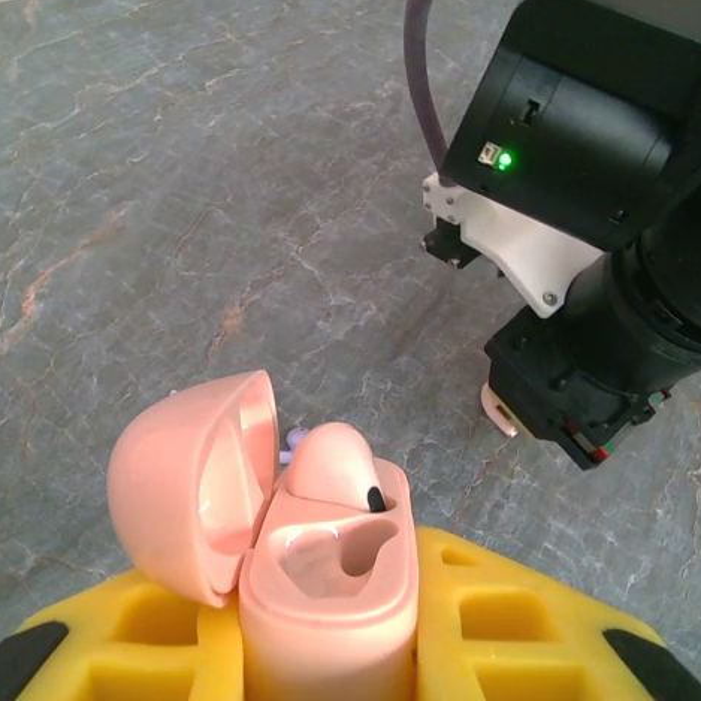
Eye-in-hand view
Q: Would a gripper entering from the right border of the photo reach the lid sooner than one entering from the left border?
A: no
Q: If you were aiming the camera, would you swing it right or left to put the lid dead centre?
A: left
